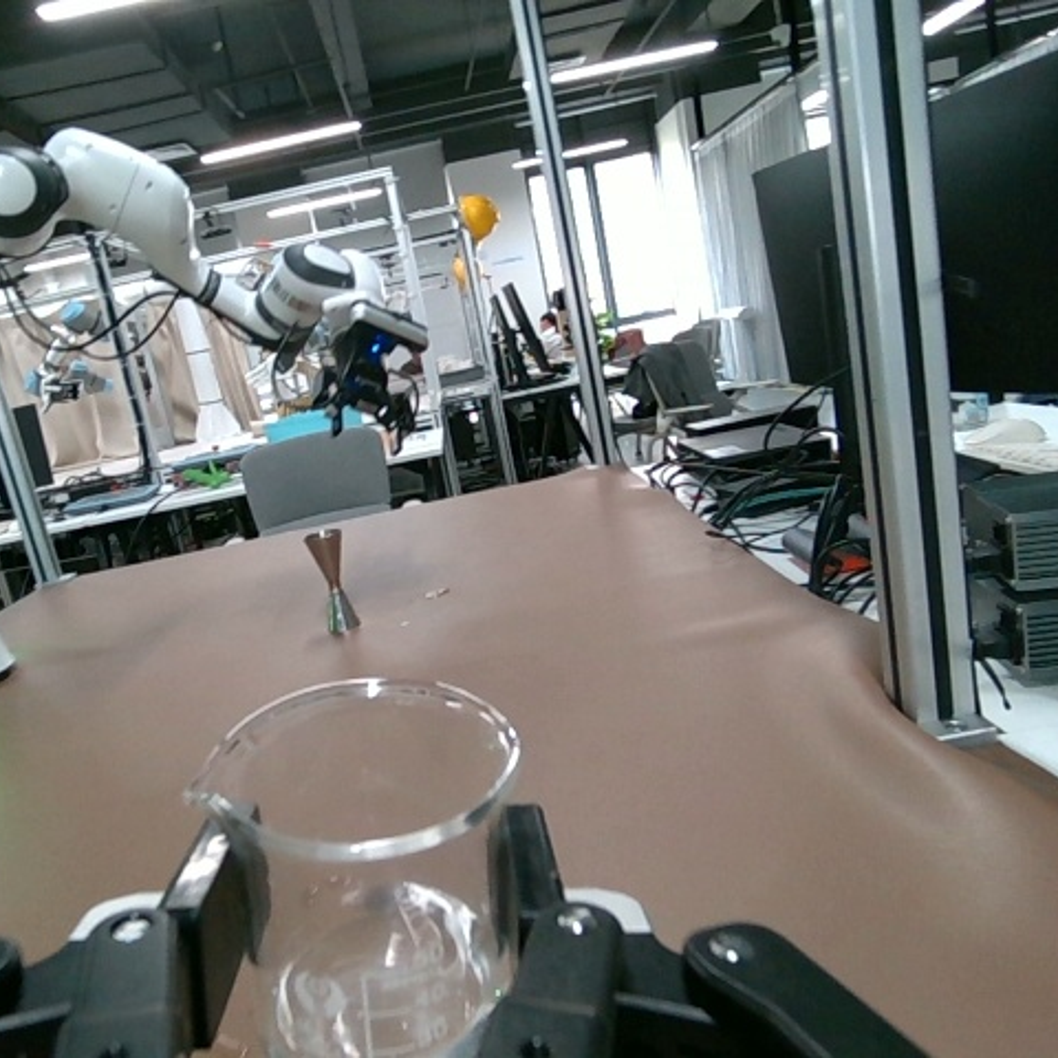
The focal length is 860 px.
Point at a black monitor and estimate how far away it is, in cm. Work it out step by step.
Location: (1026, 164)
Endpoints: (1015, 69), (1042, 390)
Size in the image = sqrt((1042 - 1015)**2 + (390 - 69)**2) = 322 px
True size ~ 31.0 cm
Distance from the camera = focal length * true size / size in the image = 860 * 31.0 / 322 = 82.8 cm
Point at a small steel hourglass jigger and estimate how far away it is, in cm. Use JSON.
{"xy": [325, 545], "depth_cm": 98.4}
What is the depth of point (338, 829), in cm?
17.1
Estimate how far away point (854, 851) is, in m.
0.45
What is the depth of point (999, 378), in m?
0.91
